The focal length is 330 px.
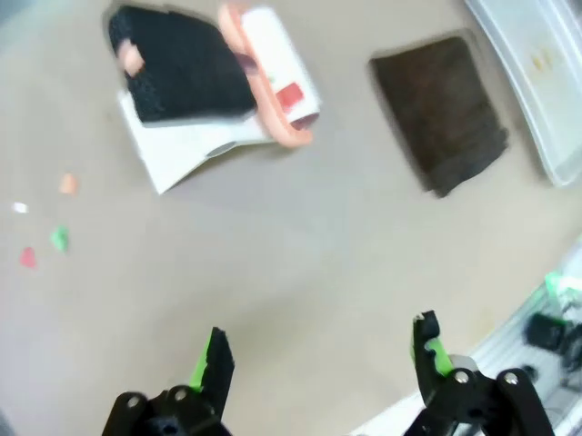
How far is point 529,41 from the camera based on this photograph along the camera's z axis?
38.8 centimetres

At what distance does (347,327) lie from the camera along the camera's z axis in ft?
1.066

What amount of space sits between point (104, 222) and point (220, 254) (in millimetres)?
116

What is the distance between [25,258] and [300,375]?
1.009ft

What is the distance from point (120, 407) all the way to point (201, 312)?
0.217m

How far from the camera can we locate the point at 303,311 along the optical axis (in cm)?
31.5

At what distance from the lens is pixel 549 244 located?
396mm

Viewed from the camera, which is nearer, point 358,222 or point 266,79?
point 266,79

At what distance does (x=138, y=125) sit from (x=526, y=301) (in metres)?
0.539

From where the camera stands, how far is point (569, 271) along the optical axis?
1.756 ft

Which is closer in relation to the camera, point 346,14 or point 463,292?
point 346,14

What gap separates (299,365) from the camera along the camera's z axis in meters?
0.315

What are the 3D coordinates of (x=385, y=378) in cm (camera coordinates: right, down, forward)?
(10.8, 17.6, 33.6)

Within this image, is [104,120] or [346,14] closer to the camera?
[104,120]

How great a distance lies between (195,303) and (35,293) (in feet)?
0.562

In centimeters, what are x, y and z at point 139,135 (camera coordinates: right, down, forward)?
(-13.8, -8.0, 27.4)

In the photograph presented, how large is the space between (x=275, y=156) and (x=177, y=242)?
0.400 ft

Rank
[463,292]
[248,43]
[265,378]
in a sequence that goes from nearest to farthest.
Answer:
[248,43] < [265,378] < [463,292]

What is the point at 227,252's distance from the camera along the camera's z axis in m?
0.299

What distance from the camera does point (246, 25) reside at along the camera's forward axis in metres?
0.243

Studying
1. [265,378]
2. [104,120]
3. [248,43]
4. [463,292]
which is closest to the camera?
[248,43]

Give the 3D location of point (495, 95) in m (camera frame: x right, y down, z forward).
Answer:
(0.279, -0.174, 0.366)

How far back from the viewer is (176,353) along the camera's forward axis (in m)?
0.288
